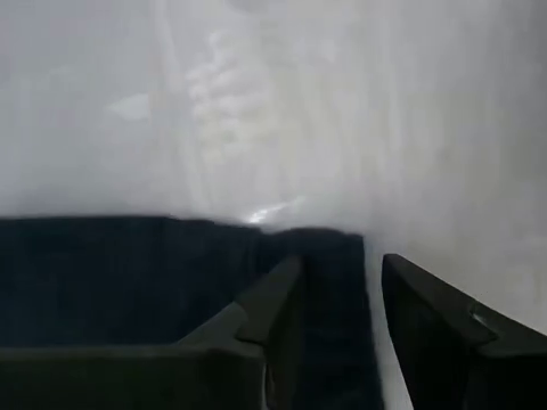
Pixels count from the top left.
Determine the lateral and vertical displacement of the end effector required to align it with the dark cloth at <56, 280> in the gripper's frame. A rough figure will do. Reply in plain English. The sideways and vertical offset from the gripper's axis to the dark cloth is 10 centimeters to the left and 1 centimeter down.
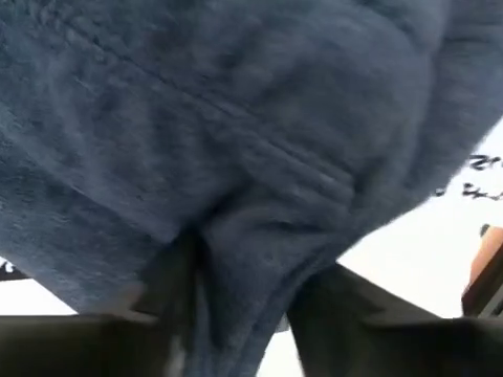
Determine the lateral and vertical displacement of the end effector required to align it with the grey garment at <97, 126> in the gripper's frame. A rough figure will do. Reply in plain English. The sideways and vertical offset from the gripper's axis to the grey garment at <97, 126> is 4 centimeters to the left and 4 centimeters up.
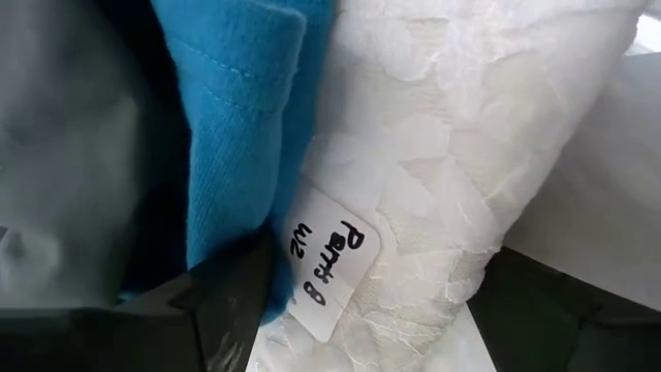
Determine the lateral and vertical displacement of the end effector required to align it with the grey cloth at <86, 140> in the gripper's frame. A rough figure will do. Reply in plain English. The sideways and vertical offset from the gripper's axis to the grey cloth at <86, 140> is 9 centimeters to the left and 3 centimeters up.
